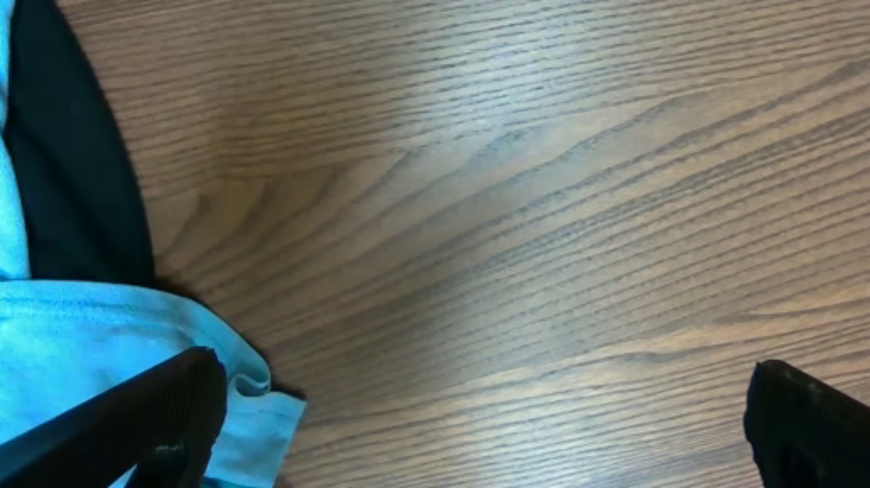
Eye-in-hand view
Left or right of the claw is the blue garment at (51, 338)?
Left, that's it.

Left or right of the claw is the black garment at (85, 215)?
Left, that's it.

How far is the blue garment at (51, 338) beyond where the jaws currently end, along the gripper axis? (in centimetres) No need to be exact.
10 centimetres from the fingertips.

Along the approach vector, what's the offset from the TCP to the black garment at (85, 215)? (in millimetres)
130 millimetres more.

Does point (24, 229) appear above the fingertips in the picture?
Yes.

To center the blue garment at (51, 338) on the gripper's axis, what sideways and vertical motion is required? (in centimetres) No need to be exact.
Move 18 centimetres left and 8 centimetres down.

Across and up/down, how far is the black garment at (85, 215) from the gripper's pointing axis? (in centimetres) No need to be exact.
Move 17 centimetres left and 4 centimetres down.

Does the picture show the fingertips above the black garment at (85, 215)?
No.

